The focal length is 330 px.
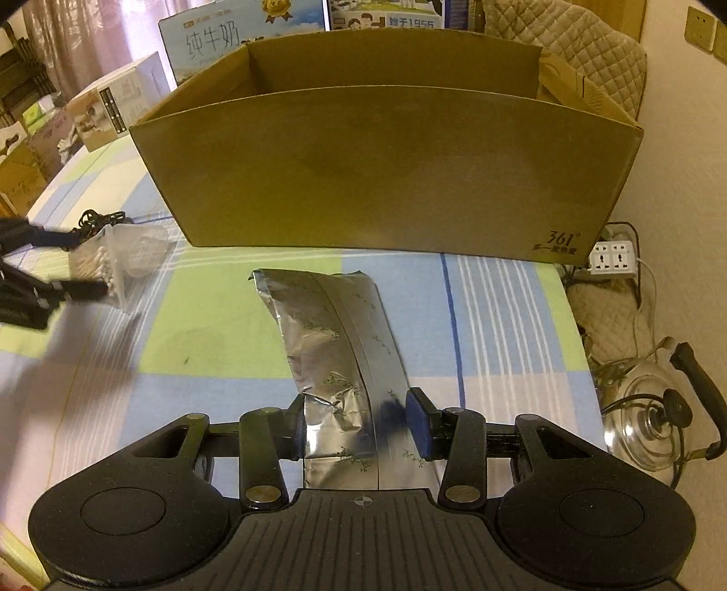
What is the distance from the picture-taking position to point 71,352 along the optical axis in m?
0.220

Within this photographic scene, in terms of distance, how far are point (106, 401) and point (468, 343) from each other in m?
0.263

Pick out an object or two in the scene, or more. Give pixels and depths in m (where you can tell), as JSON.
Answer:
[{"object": "silver foil pouch", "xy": [338, 359]}, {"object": "cardboard box", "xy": [386, 168], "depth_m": 0.191}]

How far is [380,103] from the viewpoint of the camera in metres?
0.154

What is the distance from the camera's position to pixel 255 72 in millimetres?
308

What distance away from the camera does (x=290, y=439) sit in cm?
9.4

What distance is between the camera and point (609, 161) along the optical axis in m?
0.152

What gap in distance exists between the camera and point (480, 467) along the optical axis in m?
0.066

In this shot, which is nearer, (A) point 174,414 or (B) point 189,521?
(B) point 189,521

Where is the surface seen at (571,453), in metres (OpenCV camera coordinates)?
(0.052, 0.035, 0.069)

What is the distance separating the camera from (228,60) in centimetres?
25.7

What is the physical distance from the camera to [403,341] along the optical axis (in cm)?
21.1

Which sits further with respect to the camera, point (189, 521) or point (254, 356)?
point (254, 356)

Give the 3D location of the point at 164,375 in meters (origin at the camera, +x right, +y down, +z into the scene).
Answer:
(-0.139, 0.042, 0.207)

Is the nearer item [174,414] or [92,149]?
[174,414]

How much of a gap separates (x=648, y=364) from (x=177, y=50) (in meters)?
0.863

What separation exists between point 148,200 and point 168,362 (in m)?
0.243

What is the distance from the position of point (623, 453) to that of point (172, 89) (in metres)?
1.040
